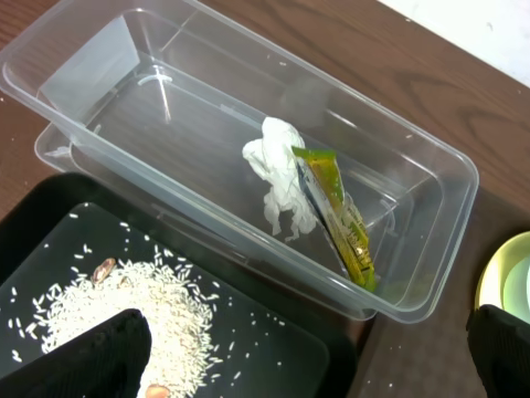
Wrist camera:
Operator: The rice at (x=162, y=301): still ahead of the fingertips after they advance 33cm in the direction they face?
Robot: no
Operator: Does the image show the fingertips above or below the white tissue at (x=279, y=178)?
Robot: below
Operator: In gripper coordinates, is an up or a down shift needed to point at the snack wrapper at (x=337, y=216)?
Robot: down
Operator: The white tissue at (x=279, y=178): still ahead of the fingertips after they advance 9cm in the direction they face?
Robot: yes
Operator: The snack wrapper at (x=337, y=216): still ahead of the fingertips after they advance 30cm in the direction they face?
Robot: no
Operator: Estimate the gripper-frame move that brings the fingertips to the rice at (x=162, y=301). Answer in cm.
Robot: 11.4 left, 12.7 down, 15.0 forward
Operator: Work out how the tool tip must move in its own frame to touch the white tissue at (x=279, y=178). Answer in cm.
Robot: 2.2 left, 4.6 down, 21.1 forward
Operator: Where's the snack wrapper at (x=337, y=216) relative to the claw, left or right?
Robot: right
